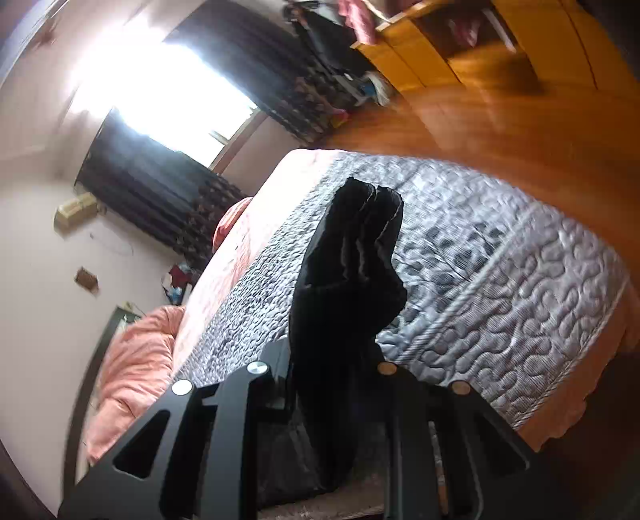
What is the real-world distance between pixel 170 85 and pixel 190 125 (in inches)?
29.36

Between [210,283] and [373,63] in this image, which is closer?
[210,283]

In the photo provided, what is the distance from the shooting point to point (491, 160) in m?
0.82

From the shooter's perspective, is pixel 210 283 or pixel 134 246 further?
pixel 134 246

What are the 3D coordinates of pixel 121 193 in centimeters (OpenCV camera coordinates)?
(-279.9, -98.8, 252.5)

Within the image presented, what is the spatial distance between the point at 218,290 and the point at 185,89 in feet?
10.22

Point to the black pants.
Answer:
(347,271)

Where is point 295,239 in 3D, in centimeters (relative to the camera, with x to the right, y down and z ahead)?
(-6.8, -6.5, 67.3)

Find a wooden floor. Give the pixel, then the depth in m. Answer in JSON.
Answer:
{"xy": [500, 131], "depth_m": 0.824}

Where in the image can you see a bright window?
(160,91)

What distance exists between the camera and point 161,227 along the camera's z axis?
2.93 m

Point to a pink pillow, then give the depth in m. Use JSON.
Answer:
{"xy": [129, 368], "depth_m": 0.997}

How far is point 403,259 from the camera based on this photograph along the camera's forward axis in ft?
1.14

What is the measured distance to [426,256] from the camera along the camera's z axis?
0.32 metres

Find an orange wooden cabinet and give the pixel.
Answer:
(439, 45)

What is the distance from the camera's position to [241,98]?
267.9 centimetres

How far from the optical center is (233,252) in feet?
4.03

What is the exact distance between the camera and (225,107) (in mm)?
2682

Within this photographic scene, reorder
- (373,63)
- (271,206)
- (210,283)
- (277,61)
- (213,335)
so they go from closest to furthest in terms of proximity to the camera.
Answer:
(213,335) → (271,206) → (210,283) → (373,63) → (277,61)

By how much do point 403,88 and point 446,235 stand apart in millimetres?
2125

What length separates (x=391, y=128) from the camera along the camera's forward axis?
5.611 ft

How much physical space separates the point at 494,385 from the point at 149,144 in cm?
374.0
